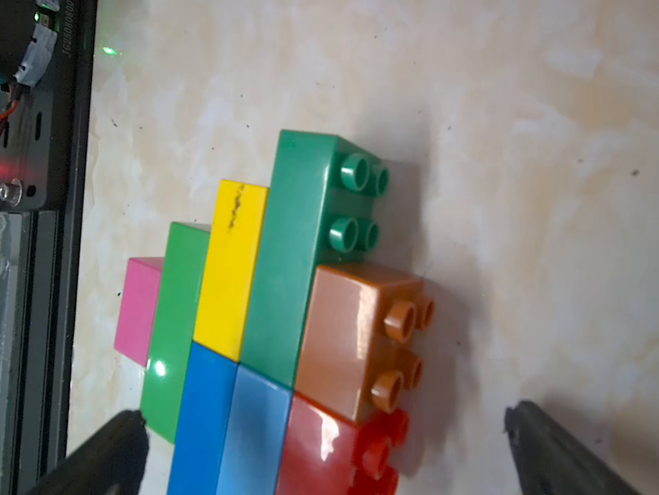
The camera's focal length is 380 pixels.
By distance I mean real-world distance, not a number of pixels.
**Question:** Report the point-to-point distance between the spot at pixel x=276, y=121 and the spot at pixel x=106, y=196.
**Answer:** approx 110 millimetres

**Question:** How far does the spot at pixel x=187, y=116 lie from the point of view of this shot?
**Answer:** Around 167 millimetres.

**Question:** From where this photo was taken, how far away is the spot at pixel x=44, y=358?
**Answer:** Its depth is about 215 millimetres.

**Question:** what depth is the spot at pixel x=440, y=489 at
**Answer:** 114 millimetres, roughly.

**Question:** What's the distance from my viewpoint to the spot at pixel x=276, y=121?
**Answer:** Roughly 143 millimetres.

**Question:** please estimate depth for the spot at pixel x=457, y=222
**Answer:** It's 111 millimetres away.

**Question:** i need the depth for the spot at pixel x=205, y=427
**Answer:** 114 millimetres from the camera.

